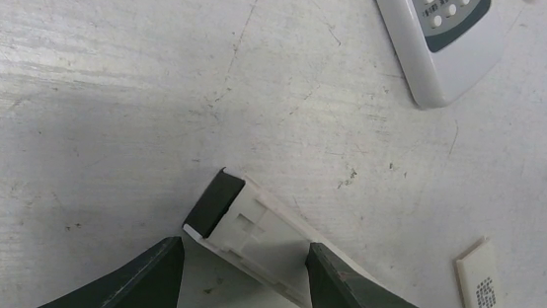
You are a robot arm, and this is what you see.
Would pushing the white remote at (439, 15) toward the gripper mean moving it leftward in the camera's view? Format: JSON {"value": "yes"}
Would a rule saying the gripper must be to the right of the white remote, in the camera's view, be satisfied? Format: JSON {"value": "no"}
